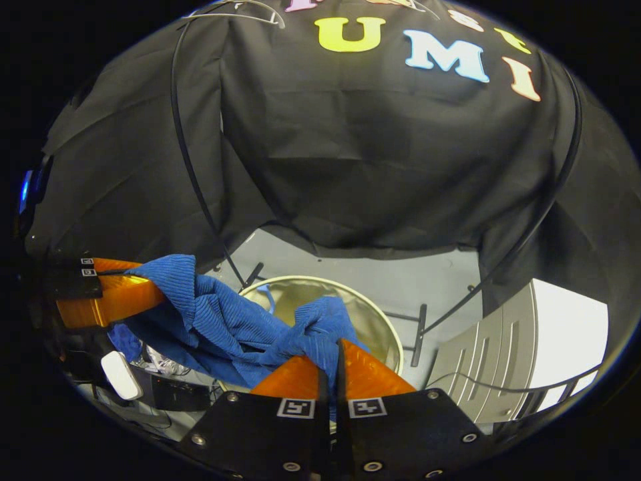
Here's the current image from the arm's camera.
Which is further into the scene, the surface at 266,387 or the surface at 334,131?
surface at 334,131
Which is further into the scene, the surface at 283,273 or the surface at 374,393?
surface at 283,273
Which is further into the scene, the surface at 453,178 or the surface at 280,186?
surface at 280,186
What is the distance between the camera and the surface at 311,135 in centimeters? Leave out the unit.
78.5
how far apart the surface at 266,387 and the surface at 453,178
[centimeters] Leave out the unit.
95.4
